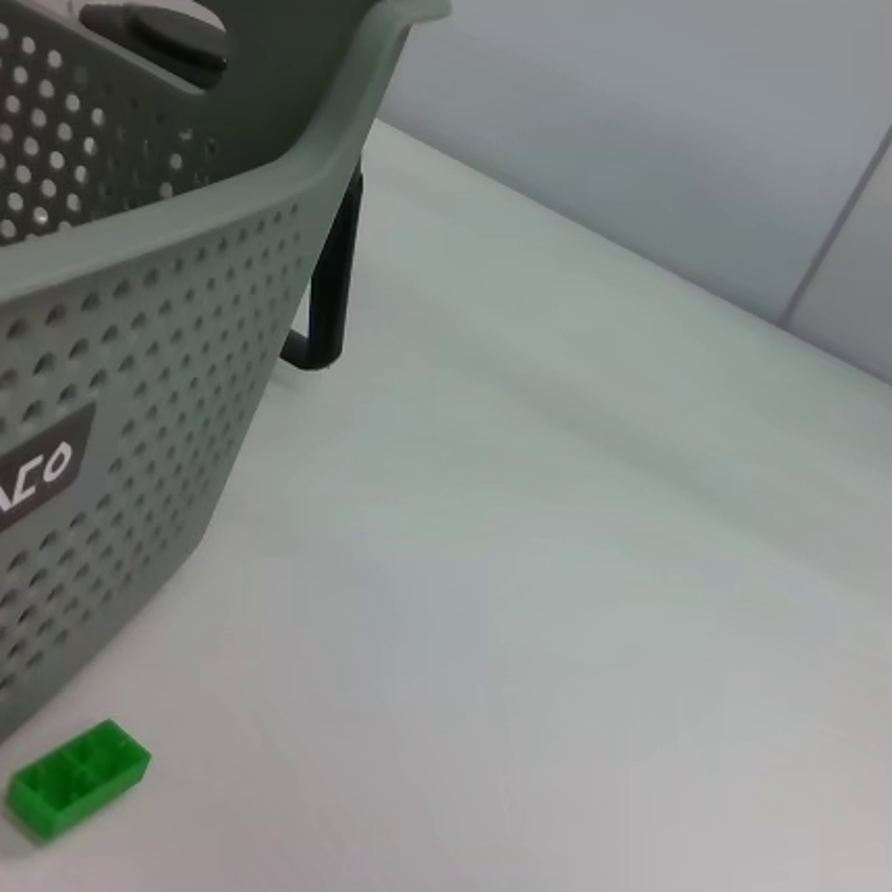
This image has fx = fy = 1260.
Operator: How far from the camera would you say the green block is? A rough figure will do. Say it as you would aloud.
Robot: Twelve inches
